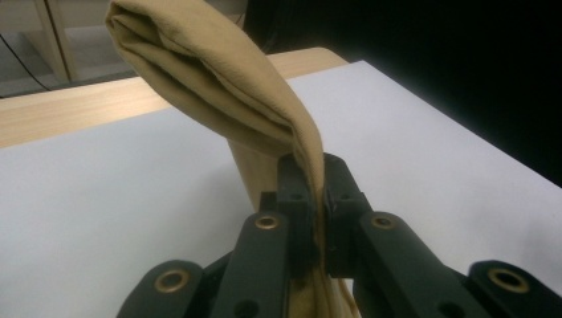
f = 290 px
How far off is the point at <102, 288> from whoever took this picture in inches?
Answer:
7.6 inches
What's the camera depth reading for the point at <467, 180> in inches?
Answer:
15.2 inches
What's the distance to the point at <408, 54> from the camera position in inches?
Answer:
31.8 inches
How far would I have to move to get from the point at <446, 191> to the point at <469, 28> in a straight line in inches?
Answer:
20.4 inches
